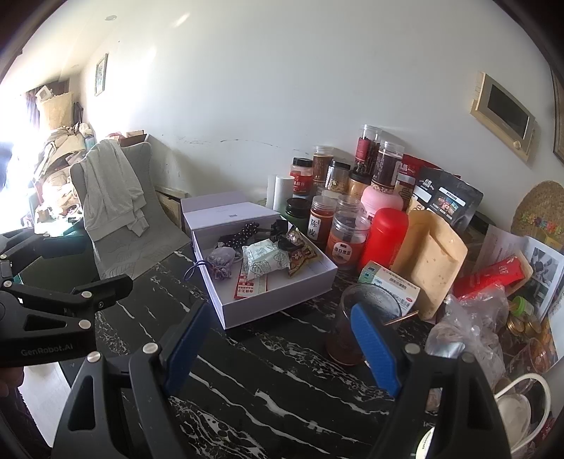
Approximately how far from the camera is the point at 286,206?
58.9 cm

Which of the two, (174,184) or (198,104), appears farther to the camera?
(174,184)

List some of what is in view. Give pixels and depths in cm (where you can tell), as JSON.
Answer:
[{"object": "open white box", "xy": [310, 282], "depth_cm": 37.6}, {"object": "white mug", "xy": [547, 399]}, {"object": "pale green patterned packet", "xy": [264, 261], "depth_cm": 40.6}, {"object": "purple pouch", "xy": [220, 263], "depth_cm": 41.0}]

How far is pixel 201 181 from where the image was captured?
92.5 centimetres

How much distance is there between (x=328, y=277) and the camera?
399 mm

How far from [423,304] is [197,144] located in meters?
0.995

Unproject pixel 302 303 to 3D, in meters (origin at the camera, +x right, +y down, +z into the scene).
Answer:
(0.042, 0.115, 0.397)

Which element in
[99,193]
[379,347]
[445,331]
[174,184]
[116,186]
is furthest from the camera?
[174,184]

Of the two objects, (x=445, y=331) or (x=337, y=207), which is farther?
(x=337, y=207)

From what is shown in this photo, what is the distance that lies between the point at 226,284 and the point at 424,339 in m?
0.416

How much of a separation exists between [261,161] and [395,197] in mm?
486

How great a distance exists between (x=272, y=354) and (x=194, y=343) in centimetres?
25.1

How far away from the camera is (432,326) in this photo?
0.351 m

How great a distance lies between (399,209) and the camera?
1.489 feet

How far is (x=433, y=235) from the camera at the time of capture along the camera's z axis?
0.332 metres

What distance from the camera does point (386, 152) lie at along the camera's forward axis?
1.391 feet

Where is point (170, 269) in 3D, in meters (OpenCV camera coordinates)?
(-0.245, 0.058, 0.431)

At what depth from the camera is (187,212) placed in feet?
2.102
